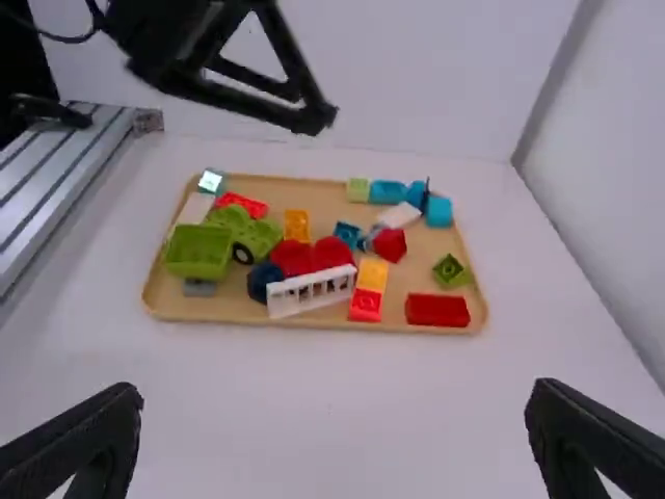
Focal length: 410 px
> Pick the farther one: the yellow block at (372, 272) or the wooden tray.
The more distant is the wooden tray.
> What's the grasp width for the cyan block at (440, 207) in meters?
0.036 meters wide.
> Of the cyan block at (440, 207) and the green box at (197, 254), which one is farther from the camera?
The cyan block, I'd say.
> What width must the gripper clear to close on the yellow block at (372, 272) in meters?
Best guess: 0.032 meters.
